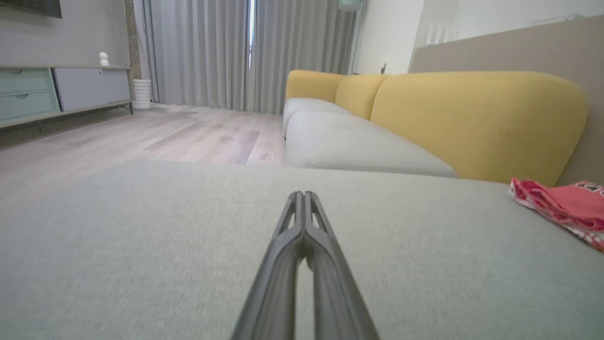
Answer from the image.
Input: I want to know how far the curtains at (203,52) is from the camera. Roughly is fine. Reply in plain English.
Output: 3.3 m or so.
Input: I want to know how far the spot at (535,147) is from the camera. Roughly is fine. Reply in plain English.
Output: 0.7 m or so.
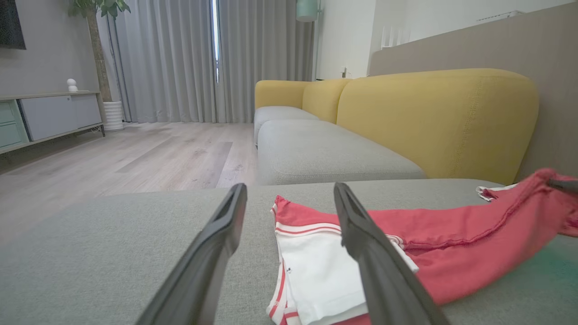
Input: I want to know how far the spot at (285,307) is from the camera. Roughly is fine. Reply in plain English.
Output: 0.2 m or so.
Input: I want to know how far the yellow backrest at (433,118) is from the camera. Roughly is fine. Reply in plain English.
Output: 0.8 m or so.
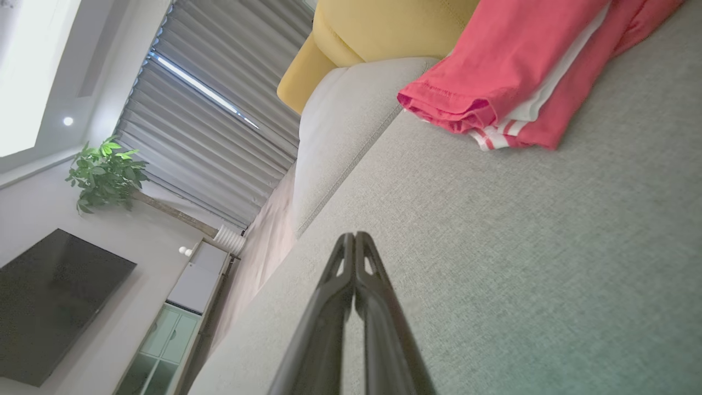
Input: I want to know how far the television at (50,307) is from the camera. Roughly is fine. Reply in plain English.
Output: 1.8 m or so.
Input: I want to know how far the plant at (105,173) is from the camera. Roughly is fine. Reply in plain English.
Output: 2.7 m or so.
